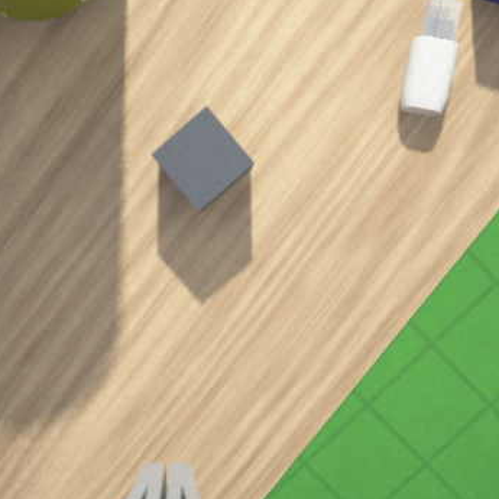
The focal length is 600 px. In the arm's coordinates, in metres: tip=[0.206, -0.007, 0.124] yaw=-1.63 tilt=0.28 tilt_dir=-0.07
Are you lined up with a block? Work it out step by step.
Block: at (203, 159)
Going straight down, the gripper lands at: (198, 340)
Offset right in the image ≈ 0.004 m
Offset up in the image ≈ 0.069 m
Image right, in the arm's axes = (cos(yaw), sin(yaw)) = (cos(-1.63), sin(-1.63)) = (-0.059, -0.998)
Image up, in the arm's axes = (-sin(yaw), cos(yaw)) = (0.998, -0.059)
Move = offset right · image right + offset up · image up = 0.004 · (-0.059, -0.998) + 0.069 · (0.998, -0.059) = (0.069, -0.008) m
New position = tip + move = (0.206, -0.007) + (0.069, -0.008) = (0.275, -0.015) m
Distance to move = √(0.069² + (-0.008)²) = 0.069 m
Lined up (within 0.02 m)? 0.069 ≥ 0.02, so no
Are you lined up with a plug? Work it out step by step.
Plug: at (431, 58)
Going straight down, the gripper lands at: (198, 340)
Offset right in the image ≈ 0.089 m
Offset up in the image ≈ 0.106 m
Image right, in the arm's axes = (cos(yaw), sin(yaw)) = (cos(-1.63), sin(-1.63)) = (-0.059, -0.998)
Image up, in the arm's axes = (-sin(yaw), cos(yaw)) = (0.998, -0.059)
Move = offset right · image right + offset up · image up = 0.089 · (-0.059, -0.998) + 0.106 · (0.998, -0.059) = (0.101, -0.095) m
New position = tip + move = (0.206, -0.007) + (0.101, -0.095) = (0.307, -0.102) m
Distance to move = √(0.101² + (-0.095)²) = 0.139 m
Lined up (within 0.02 m)? 0.139 ≥ 0.02, so no
